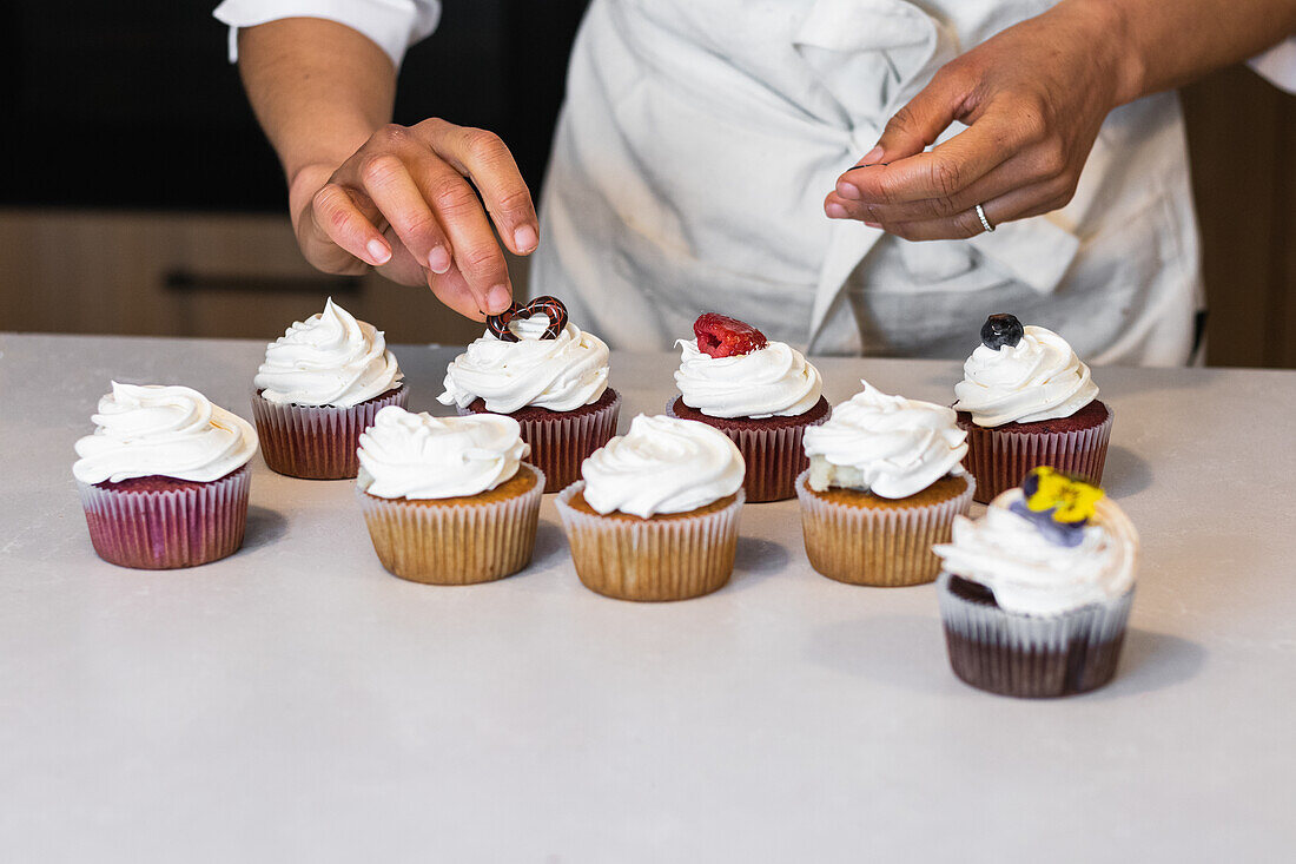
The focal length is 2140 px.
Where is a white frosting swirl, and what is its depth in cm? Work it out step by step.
Location: (1044, 559)
Edge pixels: (932, 549), (1137, 562)
Apparent size = sqrt((1137 - 932)^2 + (562 - 549)^2) = 205 px
Real size: about 7.1 cm
Distance from the camera = focal length * real size / apparent size = 2140 * 7.1 / 205 = 74.1 cm
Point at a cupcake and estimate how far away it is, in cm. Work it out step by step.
Location: (1039, 589)
Edge pixels: (1000, 693), (1078, 480)
Apparent size = sqrt((1078 - 1000)^2 + (693 - 480)^2) = 227 px
Real size: about 7.8 cm
Distance from the camera = focal length * real size / apparent size = 2140 * 7.8 / 227 = 73.5 cm
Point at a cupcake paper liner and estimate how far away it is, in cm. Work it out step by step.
Location: (1032, 645)
Edge pixels: (946, 640), (1119, 650)
Apparent size = sqrt((1119 - 946)^2 + (650 - 640)^2) = 173 px
Real size: about 6.1 cm
Distance from the camera = focal length * real size / apparent size = 2140 * 6.1 / 173 = 75.5 cm
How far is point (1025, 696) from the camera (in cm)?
74.9
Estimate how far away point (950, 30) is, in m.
1.097
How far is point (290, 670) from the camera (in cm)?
77.5
